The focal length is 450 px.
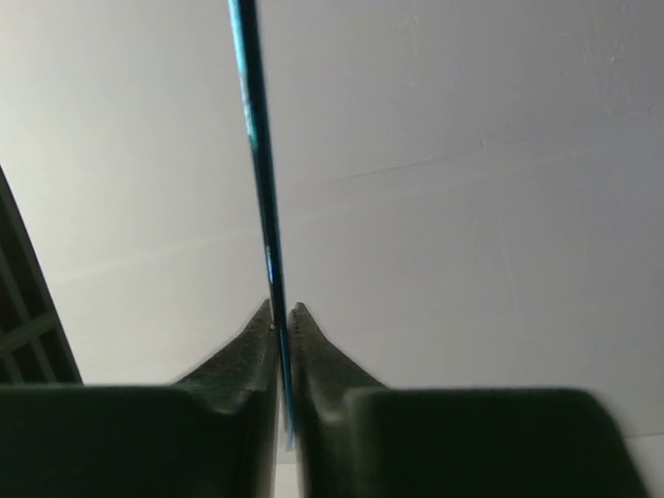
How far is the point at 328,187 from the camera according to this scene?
0.573m

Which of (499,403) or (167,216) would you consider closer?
(499,403)

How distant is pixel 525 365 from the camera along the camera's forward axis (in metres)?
0.599

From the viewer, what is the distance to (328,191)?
0.574m

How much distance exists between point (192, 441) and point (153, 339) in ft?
2.218

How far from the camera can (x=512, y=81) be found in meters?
0.519

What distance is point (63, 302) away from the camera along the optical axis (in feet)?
2.155

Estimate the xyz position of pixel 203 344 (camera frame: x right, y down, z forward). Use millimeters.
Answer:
(-189, 141, 642)

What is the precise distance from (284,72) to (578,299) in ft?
1.480

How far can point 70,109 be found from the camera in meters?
0.577

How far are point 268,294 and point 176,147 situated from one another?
0.229 m

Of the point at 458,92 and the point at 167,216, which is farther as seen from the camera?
the point at 167,216

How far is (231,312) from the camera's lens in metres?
0.622

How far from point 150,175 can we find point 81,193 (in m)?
0.115

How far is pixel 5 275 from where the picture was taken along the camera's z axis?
3.034 meters

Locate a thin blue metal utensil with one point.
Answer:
(260, 157)

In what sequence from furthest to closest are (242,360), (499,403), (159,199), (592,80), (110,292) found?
(110,292)
(159,199)
(592,80)
(242,360)
(499,403)

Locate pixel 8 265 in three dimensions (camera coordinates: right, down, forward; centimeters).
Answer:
(-235.9, 11.7, 304.7)
